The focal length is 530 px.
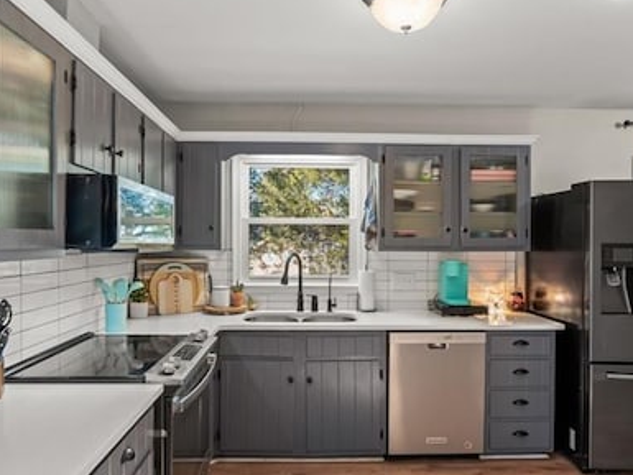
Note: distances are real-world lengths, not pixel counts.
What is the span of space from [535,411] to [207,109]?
310 cm

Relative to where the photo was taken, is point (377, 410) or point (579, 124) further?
point (579, 124)

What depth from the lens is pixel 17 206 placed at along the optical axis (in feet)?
5.17

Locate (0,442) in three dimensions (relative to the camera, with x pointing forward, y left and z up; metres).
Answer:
(1.32, 0.80, -0.52)

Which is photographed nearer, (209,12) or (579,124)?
(209,12)

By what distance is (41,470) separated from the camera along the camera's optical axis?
116 centimetres

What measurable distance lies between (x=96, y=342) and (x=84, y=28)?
4.79 feet

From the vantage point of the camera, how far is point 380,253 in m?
3.97

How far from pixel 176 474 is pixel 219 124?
267 cm

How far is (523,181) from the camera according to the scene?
3.74 meters

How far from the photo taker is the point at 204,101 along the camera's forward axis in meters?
3.93

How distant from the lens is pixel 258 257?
13.2ft

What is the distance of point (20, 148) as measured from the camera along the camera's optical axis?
1.59 m

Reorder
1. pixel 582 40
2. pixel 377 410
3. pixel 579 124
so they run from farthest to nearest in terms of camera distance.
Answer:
pixel 579 124
pixel 377 410
pixel 582 40

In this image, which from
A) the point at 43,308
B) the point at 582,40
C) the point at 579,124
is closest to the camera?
the point at 43,308

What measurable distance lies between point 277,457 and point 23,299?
1.87m

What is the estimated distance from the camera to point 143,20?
249cm

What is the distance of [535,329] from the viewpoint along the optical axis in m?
3.37

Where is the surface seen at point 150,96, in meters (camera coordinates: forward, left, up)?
(3.81, 1.20, 1.02)

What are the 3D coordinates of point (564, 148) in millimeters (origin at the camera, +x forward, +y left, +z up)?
(4119, -1903, 679)

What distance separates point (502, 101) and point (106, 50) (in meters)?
2.71

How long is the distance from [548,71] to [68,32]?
2.68m

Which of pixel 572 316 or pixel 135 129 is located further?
pixel 572 316
